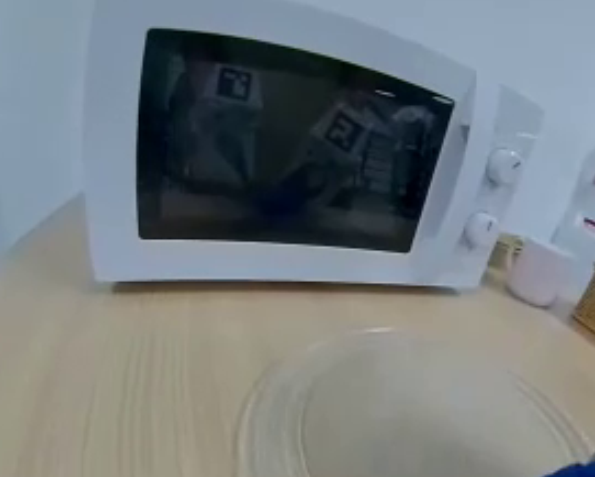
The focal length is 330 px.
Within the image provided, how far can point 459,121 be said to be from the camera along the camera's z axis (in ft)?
1.03

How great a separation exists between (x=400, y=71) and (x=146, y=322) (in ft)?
1.00

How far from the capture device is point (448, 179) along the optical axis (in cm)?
33.1

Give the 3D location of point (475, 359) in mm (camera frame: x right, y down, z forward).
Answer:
(164, 108, 265)

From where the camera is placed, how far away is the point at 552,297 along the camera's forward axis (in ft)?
1.35

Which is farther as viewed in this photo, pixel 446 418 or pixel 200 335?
pixel 200 335

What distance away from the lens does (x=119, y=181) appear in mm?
281

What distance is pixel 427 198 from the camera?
1.132ft

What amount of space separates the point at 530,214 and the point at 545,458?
4.632ft

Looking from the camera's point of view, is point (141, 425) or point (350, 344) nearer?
point (141, 425)

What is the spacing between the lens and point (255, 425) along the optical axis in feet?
0.59

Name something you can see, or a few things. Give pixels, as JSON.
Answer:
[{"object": "bench", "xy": [16, 409]}]

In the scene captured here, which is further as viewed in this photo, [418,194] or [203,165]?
[418,194]

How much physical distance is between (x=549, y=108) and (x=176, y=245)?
1436 mm

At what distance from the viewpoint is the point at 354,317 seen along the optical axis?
31.7cm

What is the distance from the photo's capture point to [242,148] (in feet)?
0.98

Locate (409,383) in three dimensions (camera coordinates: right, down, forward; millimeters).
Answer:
(83, 109, 225)

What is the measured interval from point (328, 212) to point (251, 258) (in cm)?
8.6
